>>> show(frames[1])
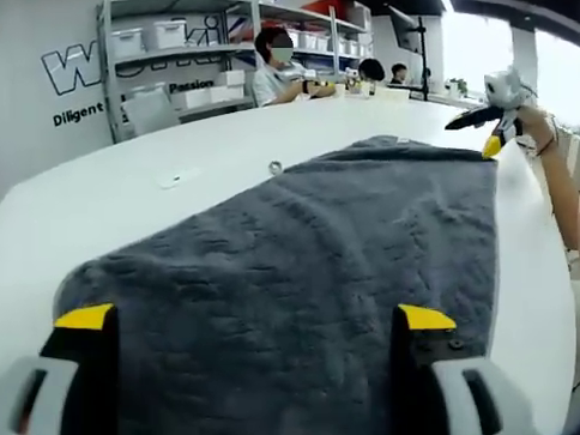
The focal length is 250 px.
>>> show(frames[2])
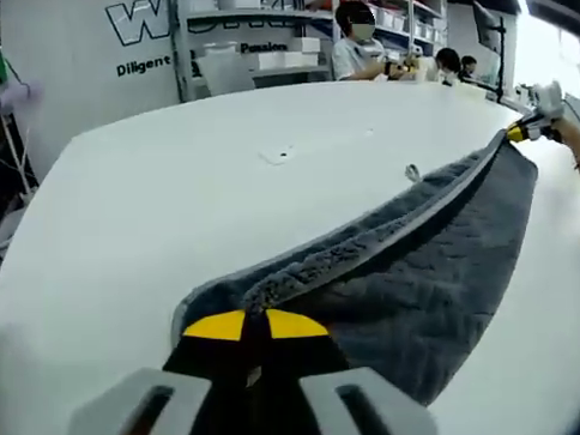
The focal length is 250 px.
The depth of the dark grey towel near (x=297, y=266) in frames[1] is two hundred four millimetres.
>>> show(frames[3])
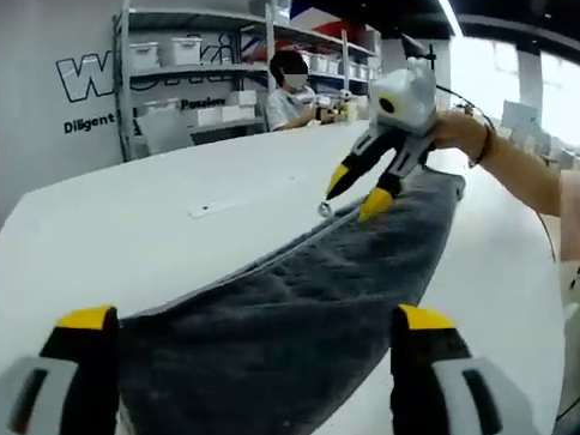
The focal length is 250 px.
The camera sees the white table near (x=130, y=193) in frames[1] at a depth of three hundred sixty-one millimetres.
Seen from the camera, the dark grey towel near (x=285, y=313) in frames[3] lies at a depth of one hundred ninety-nine millimetres.
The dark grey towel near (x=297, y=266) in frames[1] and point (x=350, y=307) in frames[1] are fifty-seven millimetres apart.
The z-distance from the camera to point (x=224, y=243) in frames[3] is three hundred thirty-three millimetres.
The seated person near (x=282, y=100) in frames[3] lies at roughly one thousand seven hundred eleven millimetres from the camera.
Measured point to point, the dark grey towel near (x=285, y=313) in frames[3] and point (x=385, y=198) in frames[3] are one hundred sixty-six millimetres apart.
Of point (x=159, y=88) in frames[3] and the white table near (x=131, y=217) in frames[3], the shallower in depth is the white table near (x=131, y=217) in frames[3].
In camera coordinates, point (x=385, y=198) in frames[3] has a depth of two hundred seventy-one millimetres.
